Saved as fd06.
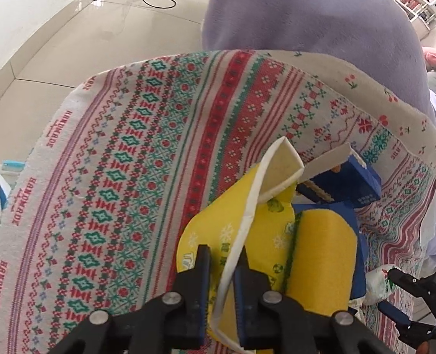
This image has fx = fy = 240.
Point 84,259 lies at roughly 14.0 centimeters from the camera.
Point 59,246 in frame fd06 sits 13.5 centimeters from the camera.
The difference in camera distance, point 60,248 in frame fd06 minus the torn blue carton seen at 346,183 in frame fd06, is -3.9 centimeters.
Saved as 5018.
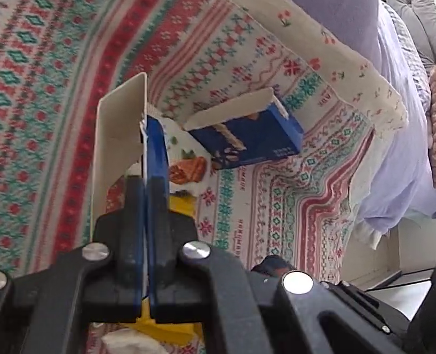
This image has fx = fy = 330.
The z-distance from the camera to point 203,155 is 28.0 centimeters.
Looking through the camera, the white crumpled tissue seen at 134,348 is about 19.8 centimeters away.
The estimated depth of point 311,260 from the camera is 42.6 centimeters.
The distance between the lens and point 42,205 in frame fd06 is 14.0 centimeters.
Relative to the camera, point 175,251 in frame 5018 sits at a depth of 8.8 centimeters.
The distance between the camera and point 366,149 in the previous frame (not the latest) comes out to 18.5 centimeters.
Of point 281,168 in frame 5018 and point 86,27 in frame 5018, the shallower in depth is point 86,27 in frame 5018.
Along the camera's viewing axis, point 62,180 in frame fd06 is 15.4 centimeters out.
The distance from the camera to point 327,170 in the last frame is 37.6 centimeters.
